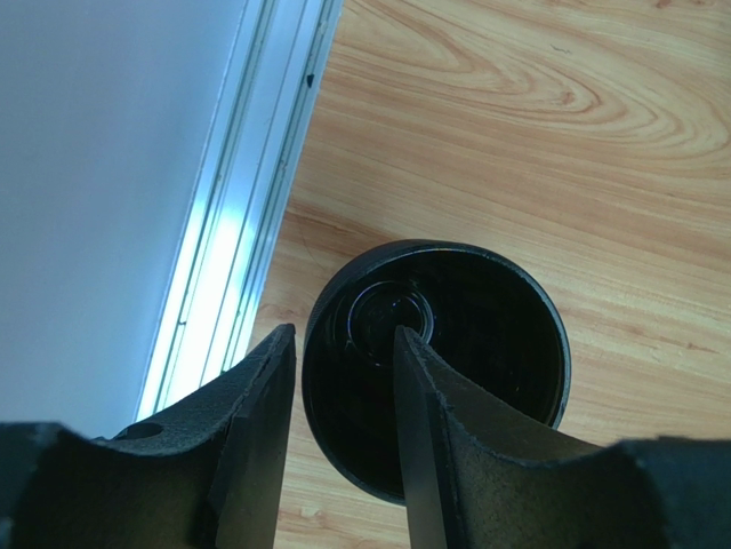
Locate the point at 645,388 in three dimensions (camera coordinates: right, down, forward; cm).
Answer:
(17.3, 7.0, 30.9)

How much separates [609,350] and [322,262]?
183 millimetres

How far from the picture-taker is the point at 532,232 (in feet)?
0.96

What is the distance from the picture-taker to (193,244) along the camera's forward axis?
1.049 ft

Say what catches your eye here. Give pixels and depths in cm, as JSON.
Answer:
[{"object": "wall", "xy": [24, 217], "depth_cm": 14.1}, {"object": "metal rail", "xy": [230, 230], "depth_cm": 31.5}]

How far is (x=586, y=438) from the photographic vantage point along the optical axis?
0.31 metres

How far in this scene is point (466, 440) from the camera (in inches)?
2.73

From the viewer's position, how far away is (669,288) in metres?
0.31

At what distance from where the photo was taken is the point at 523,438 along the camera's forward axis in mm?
71

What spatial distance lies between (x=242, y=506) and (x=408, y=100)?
251 mm

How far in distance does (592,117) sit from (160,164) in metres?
0.24

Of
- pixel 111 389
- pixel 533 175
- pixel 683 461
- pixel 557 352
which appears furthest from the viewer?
pixel 533 175

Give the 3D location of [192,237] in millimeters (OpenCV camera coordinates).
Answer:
(-114, -24, 319)

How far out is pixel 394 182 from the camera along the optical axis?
0.28 m

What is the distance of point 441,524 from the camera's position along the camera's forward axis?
0.233ft

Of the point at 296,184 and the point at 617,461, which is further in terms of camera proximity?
the point at 296,184

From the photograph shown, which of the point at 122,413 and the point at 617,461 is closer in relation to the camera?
the point at 617,461

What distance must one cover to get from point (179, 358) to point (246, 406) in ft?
0.87
